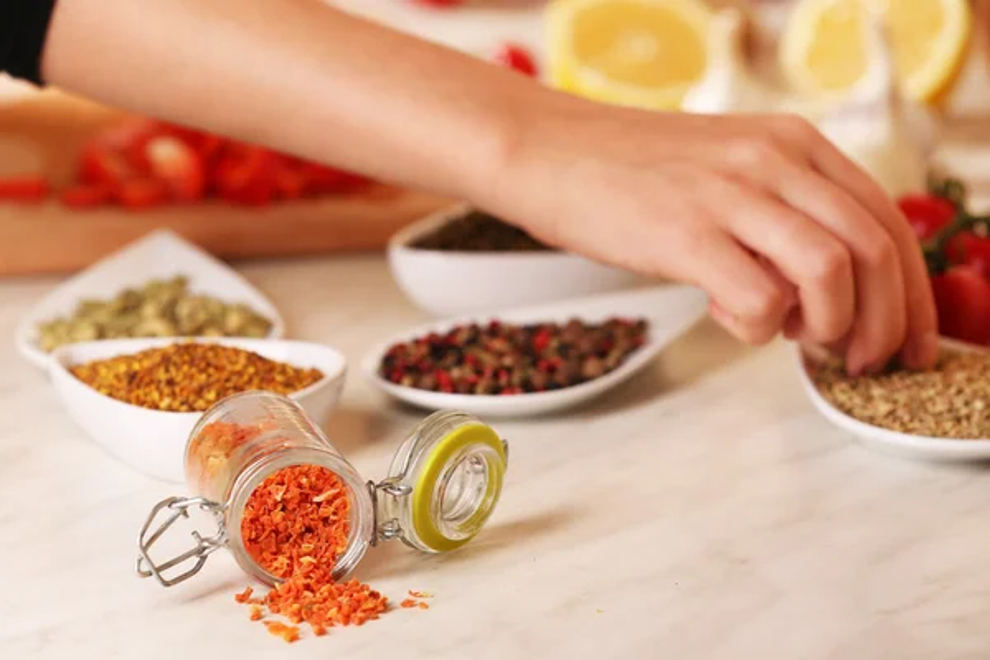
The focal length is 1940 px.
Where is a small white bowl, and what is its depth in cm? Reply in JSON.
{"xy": [589, 309], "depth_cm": 78.0}
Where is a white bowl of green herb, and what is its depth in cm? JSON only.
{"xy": [147, 299], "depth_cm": 79.0}
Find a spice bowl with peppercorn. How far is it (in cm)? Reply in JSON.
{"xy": [533, 352], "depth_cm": 73.0}
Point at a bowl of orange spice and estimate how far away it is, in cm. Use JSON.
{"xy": [183, 388], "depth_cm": 65.3}
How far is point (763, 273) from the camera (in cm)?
64.8
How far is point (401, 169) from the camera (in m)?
0.722
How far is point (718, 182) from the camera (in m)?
0.660
